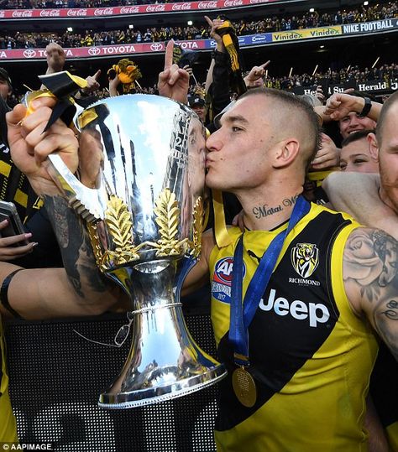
Checking: how far is the gold medal from my camera right now? (in metres)
1.3 metres
Determine whether the trophy stem or the silver premiership trophy at pixel x=144, y=232 is larger by longest dimension.
the silver premiership trophy
What is the depth value of the medal ribbon? (in metres)
1.3 metres
